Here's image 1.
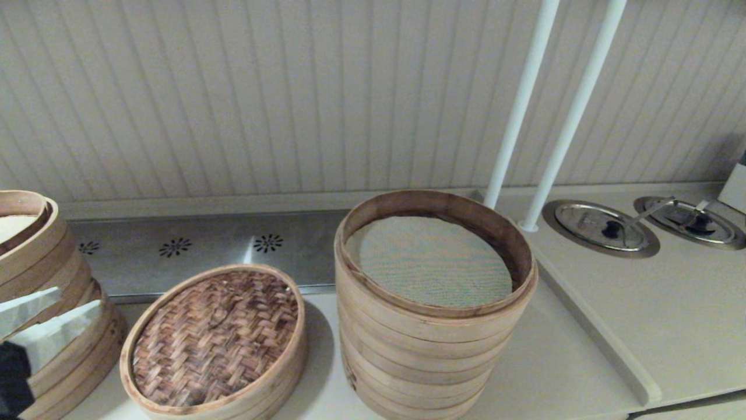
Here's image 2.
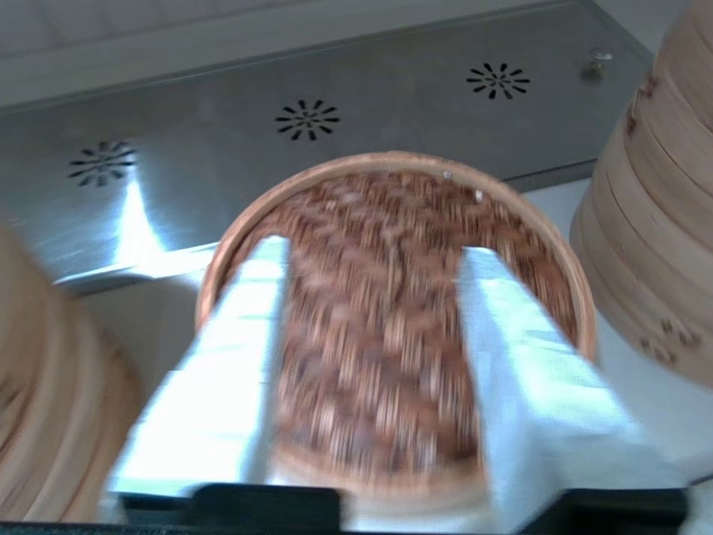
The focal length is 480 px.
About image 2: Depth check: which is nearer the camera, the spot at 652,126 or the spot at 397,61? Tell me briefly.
I'd say the spot at 652,126.

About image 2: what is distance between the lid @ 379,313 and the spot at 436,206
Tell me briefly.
Somewhere around 11.4 cm.

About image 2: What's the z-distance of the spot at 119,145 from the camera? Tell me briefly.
Maybe 64.0 cm.

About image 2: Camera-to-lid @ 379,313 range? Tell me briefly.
It's roughly 34.9 cm from the lens.

